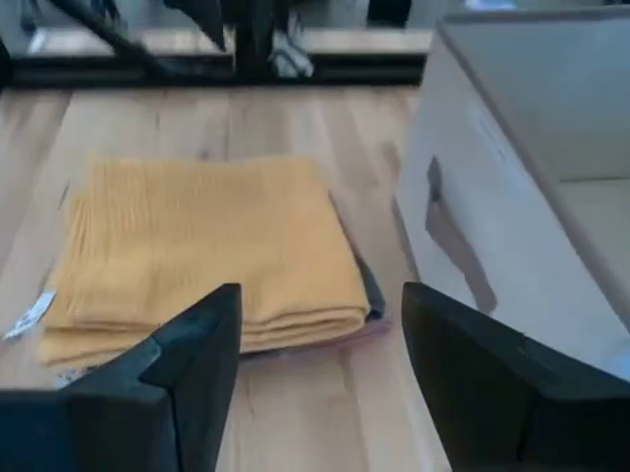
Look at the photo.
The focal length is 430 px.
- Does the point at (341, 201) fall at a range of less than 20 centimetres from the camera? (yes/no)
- No.
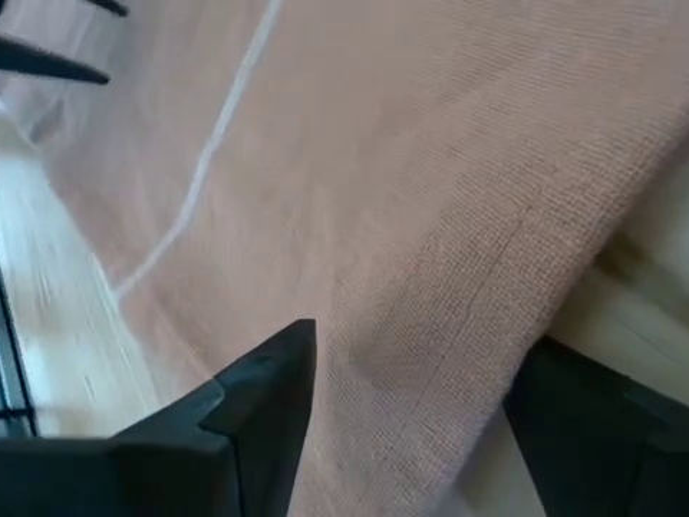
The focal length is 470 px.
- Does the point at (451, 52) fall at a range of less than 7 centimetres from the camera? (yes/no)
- No.
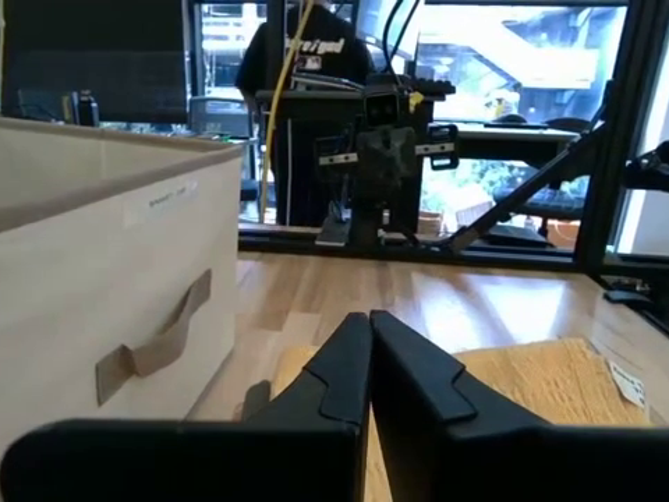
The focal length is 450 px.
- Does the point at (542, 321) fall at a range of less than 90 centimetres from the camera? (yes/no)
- Yes.
